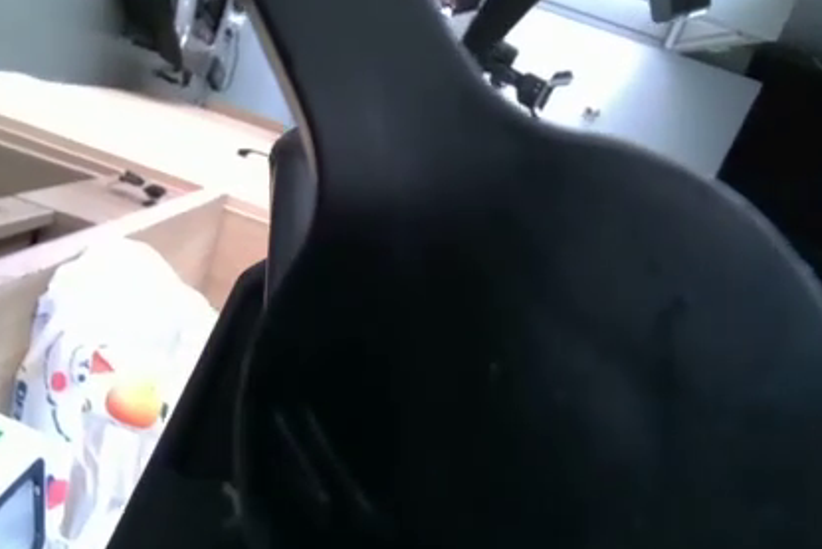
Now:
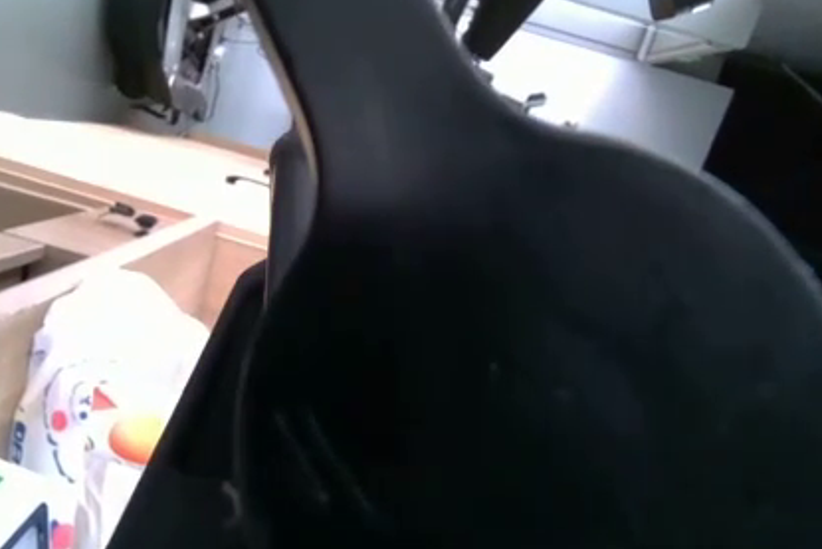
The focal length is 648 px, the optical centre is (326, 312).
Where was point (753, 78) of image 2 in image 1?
[783, 71]
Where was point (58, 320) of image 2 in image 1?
[62, 285]
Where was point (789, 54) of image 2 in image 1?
[821, 48]
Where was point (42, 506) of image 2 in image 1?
[39, 461]
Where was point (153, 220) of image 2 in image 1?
[162, 191]
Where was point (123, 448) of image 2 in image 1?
[120, 412]
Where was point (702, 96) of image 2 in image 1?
[729, 87]
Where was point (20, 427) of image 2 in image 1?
[22, 385]
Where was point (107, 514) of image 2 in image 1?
[104, 473]
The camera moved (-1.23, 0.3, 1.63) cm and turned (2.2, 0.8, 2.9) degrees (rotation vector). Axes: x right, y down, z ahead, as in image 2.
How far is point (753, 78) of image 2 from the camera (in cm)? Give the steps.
In image 1: (783, 71)
Lens distortion: small
Without the rotation = (783, 71) rotated by (-2.2, -0.8, -2.9) degrees = (752, 79)
Disparity in x = 752 - 753 = -1 px, too small to triangulate
Depth: about 407.0 cm
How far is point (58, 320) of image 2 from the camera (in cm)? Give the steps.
In image 1: (62, 285)
Lens distortion: small
Without the rotation = (62, 285) rotated by (-2.2, -0.8, -2.9) degrees = (51, 323)
Disparity in x = 51 - 58 = -7 px, too small to triangulate
Depth: about 47.3 cm
